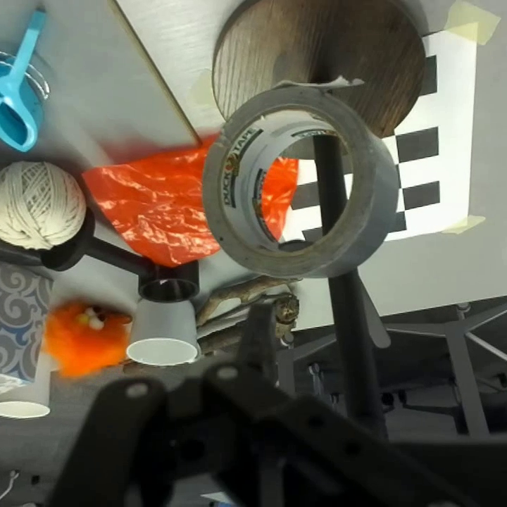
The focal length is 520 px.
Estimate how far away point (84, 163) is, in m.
0.48
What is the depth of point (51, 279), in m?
0.64
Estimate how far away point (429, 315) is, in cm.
222.0
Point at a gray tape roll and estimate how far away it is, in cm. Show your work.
Position in the image: (292, 113)
Opposite edges: (203, 182), (398, 182)
Apparent size = 398 - 203 = 195 px
Physical size: about 10.8 cm
Distance = focal length * physical size / apparent size = 520 * 10.8 / 195 = 28.8 cm
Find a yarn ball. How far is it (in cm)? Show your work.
Position in the image: (32, 196)
Opposite edges: (34, 162), (34, 248)
Apparent size = 248 - 162 = 86 px
Physical size: about 7.7 cm
Distance = focal length * physical size / apparent size = 520 * 7.7 / 86 = 46.6 cm
